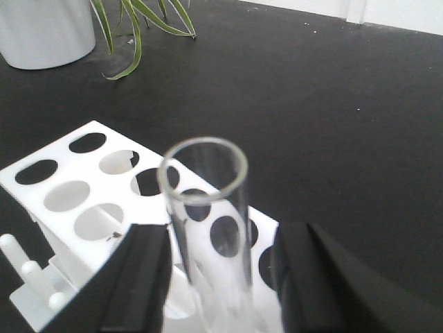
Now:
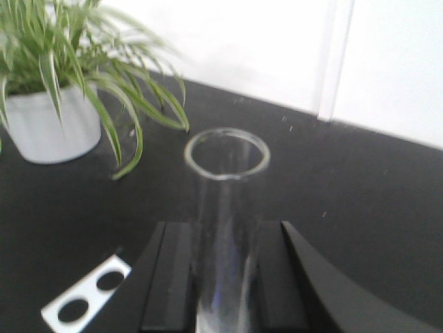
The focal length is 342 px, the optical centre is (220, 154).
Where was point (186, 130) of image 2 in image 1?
[193, 35]
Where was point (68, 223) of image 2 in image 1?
[56, 123]
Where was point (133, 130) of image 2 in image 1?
[132, 38]
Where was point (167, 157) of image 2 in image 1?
[170, 61]
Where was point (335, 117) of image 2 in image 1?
[366, 20]
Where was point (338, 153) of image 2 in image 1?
[373, 52]
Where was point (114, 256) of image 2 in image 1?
hidden
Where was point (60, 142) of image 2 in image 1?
[46, 42]
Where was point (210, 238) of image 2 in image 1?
moved
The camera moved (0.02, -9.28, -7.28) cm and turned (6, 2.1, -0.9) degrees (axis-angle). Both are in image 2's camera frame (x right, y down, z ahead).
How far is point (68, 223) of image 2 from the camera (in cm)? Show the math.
Match in image 1: (56, 123)
Lens distortion: small
With the camera's turn undone = (56, 123) rotated by (-6, -2.1, 0.9) degrees = (41, 156)
Parallax in y = 156 - 223 = -67 px
Pixels from centre = 156 - 154 = 2 px
Depth = (focal length * move down - pixels from centre * move ahead) / parallax = (342 * (-9.28) - 2 * (-7.28)) / (-67) = (-3173.76 - (-14.56)) / (-67) = -3159.2 / (-67) = 47.2 cm
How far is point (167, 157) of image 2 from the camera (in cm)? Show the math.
Match in image 1: (170, 61)
Lens distortion: small
With the camera's turn undone = (170, 61) rotated by (-6, -2.1, 0.9) degrees = (160, 97)
Parallax in y = 97 - 157 = -60 px
Pixels from centre = 97 - 154 = -57 px
Depth = (focal length * move down - pixels from centre * move ahead) / parallax = (342 * (-9.28) - (-57) * (-7.28)) / (-60) = (-3173.76 - 414.96) / (-60) = -3588.72 / (-60) = 59.8 cm
